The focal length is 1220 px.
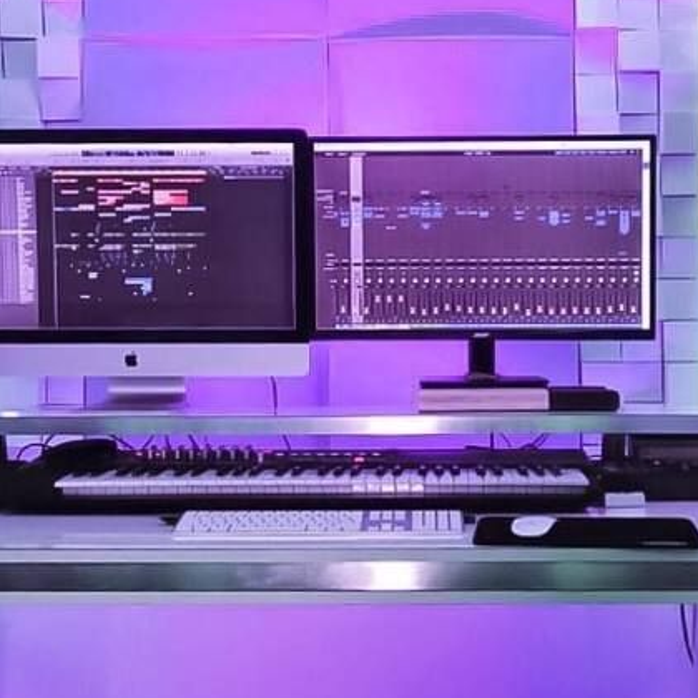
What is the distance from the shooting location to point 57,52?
272cm

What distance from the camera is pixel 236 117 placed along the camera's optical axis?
2752 mm

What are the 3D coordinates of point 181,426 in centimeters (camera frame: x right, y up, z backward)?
(-24, -11, -176)

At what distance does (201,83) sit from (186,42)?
10cm

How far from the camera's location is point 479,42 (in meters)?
2.74

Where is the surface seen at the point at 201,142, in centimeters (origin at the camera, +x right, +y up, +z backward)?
(-23, 33, -190)

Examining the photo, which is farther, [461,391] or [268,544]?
[461,391]

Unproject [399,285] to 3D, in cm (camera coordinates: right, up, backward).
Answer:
(8, 11, -200)

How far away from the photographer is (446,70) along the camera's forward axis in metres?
2.74

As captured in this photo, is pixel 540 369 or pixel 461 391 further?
pixel 540 369

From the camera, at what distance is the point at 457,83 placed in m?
2.74

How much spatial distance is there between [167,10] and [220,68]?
0.18 meters

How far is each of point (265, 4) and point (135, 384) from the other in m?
1.16

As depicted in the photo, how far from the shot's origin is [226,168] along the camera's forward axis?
1.91 m

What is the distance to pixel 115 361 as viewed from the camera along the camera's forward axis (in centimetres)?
191

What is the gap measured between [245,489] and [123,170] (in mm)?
579

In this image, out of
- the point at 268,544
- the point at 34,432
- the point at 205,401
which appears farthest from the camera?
the point at 205,401

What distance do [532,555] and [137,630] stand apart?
5.20 ft

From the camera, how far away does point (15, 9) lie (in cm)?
273

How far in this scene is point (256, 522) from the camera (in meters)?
1.50

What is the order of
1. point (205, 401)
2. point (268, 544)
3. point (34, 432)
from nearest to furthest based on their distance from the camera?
point (268, 544) → point (34, 432) → point (205, 401)

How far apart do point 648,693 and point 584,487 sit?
1.33m
